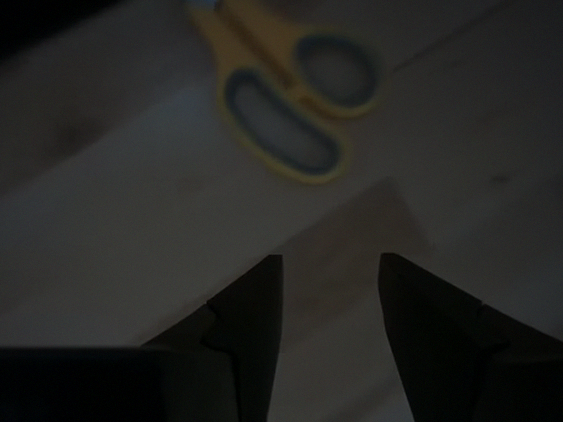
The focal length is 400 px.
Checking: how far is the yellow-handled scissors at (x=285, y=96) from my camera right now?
19.2 cm.
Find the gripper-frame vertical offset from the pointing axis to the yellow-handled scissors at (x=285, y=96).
3.9 cm up.
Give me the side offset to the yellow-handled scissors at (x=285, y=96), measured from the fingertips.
1.6 cm left.
